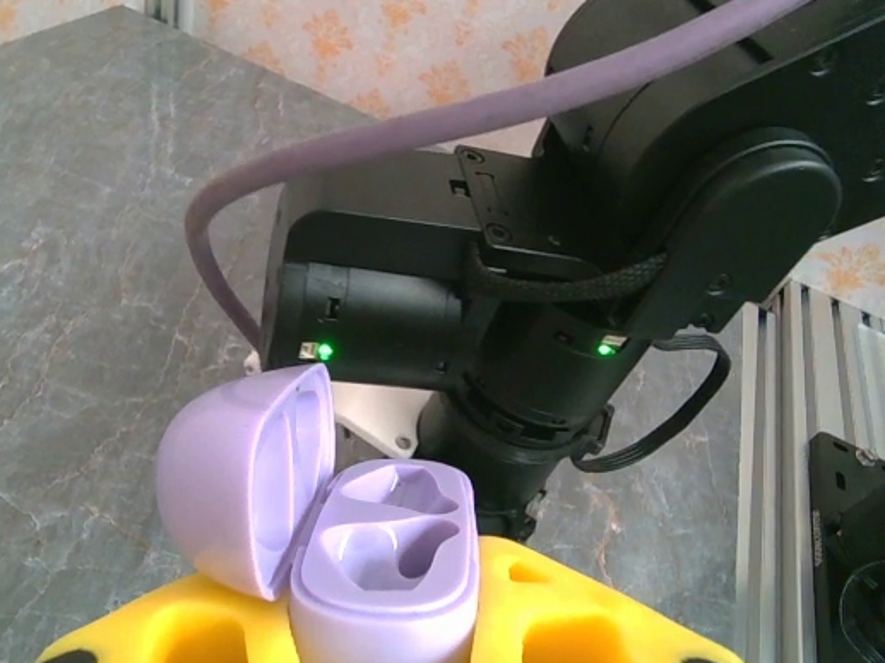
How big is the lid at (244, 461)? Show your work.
True span ≈ 2.6 cm
Edges: (198, 569), (285, 368)
Span in the image = √((285 − 198)² + (569 − 368)²) = 219 px
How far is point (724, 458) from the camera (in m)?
0.46
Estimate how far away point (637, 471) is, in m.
0.43
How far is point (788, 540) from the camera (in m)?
0.42
